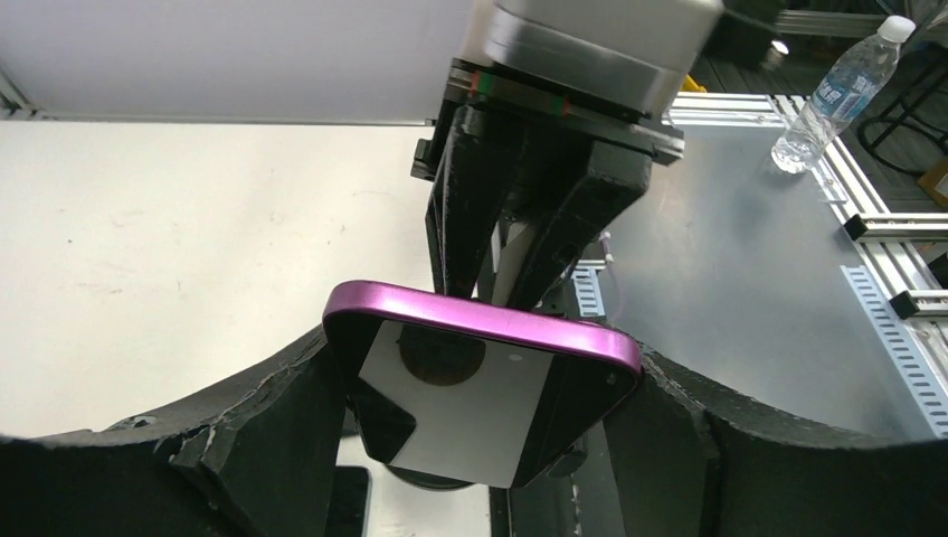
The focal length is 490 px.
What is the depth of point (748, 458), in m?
0.063
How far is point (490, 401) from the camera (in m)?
0.128
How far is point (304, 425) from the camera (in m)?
0.103
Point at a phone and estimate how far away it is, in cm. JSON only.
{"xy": [482, 383], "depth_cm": 12.2}
